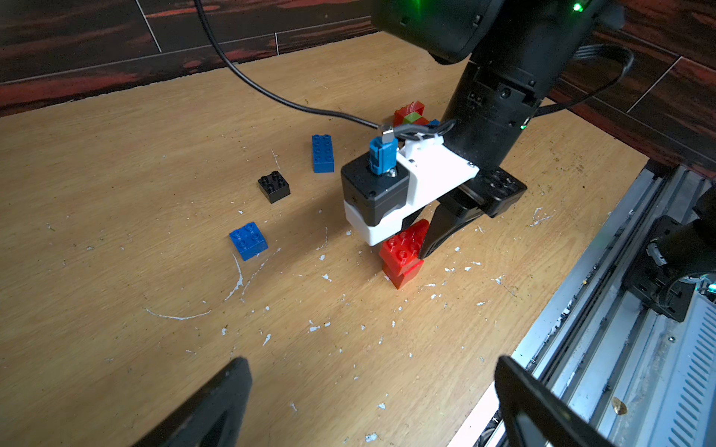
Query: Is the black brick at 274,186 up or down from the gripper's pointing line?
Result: To aim directly at the black brick at 274,186, the end effector must shift, in its own frame, down.
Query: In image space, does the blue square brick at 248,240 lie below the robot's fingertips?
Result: No.
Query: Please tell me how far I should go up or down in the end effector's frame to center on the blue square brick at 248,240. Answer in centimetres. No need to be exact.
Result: The up/down move of the end effector in its own frame that lines it up with the blue square brick at 248,240 is 6 centimetres down.
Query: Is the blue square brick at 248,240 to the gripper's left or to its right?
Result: To center on the blue square brick at 248,240, the arm must translate left.
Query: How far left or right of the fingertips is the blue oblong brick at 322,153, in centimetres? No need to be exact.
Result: Seen from the wrist camera, the blue oblong brick at 322,153 is offset from the fingertips by 7 centimetres to the left.
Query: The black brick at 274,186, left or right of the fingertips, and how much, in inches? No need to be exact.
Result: In the left-right direction, the black brick at 274,186 is displaced from the claw by 5 inches to the left.
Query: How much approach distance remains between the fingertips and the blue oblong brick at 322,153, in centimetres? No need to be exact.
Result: Moving straight along its axis, the tool tip reaches the level of the blue oblong brick at 322,153 after 34 centimetres.
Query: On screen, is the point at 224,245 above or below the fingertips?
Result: The point at 224,245 appears above the fingertips in the photo.
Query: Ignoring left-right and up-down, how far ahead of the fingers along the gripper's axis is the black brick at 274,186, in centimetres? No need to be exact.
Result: The forward offset of the black brick at 274,186 from the gripper's fingertips along the tool axis is 27 centimetres.
